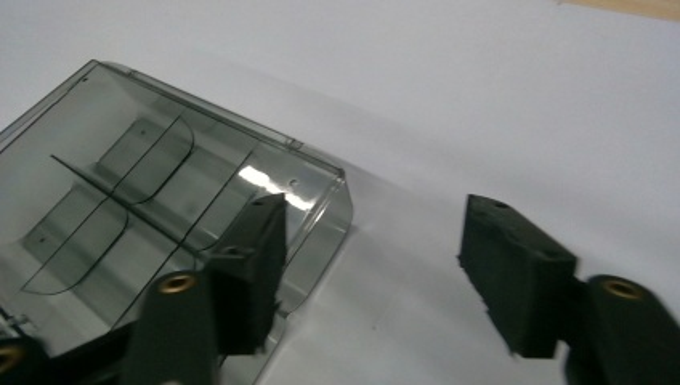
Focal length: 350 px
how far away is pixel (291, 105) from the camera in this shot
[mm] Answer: About 234 millimetres.
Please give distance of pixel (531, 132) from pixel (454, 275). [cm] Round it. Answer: roughly 9 centimetres
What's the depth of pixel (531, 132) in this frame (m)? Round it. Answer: About 0.19 metres from the camera.
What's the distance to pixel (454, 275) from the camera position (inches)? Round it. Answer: Somewhere near 6 inches.
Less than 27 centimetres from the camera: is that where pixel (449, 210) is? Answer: Yes
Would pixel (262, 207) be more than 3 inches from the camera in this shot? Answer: Yes
